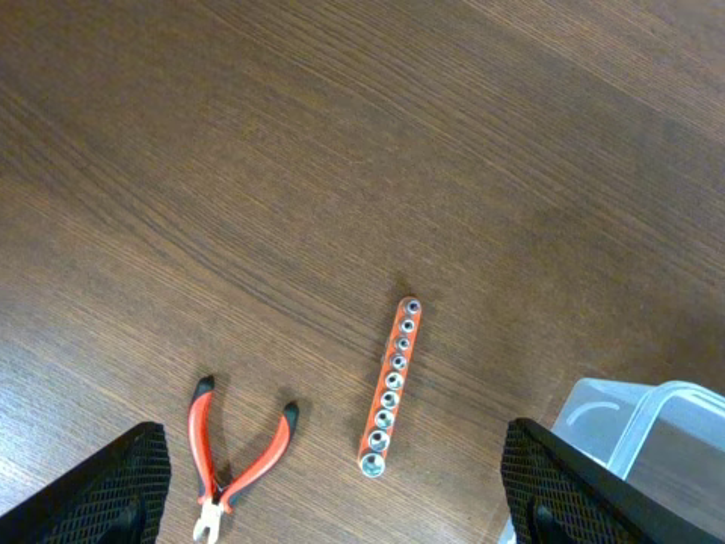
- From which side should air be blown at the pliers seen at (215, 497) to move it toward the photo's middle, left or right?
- left
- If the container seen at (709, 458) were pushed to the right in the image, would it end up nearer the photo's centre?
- no
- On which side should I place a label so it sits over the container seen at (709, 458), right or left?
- right
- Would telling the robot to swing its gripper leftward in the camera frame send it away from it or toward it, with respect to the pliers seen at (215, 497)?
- toward it
